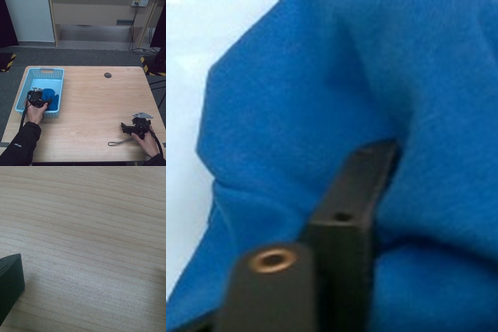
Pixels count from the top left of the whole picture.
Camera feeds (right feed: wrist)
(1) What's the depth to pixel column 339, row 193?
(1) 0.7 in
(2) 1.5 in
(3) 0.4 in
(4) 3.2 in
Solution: (4) 3.2 in
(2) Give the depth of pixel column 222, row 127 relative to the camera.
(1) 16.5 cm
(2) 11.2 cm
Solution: (2) 11.2 cm
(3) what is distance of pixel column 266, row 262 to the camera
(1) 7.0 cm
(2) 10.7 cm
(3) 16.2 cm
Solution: (1) 7.0 cm
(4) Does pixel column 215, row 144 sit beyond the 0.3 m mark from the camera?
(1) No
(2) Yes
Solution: (1) No
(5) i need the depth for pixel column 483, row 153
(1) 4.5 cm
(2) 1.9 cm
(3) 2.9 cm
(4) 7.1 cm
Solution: (4) 7.1 cm
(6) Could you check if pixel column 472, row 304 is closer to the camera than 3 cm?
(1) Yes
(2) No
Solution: (2) No
